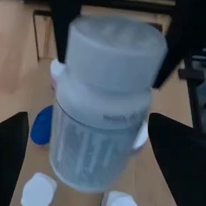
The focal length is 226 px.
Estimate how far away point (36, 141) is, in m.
0.33
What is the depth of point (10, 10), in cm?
57.6
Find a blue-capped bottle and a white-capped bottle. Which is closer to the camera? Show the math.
Blue-capped bottle: pixel (41, 123), depth ≈ 32.3 cm
White-capped bottle: pixel (101, 100), depth ≈ 9.8 cm
Compare the depths: 9.8 < 32.3
Answer: white-capped bottle
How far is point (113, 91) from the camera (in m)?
0.10
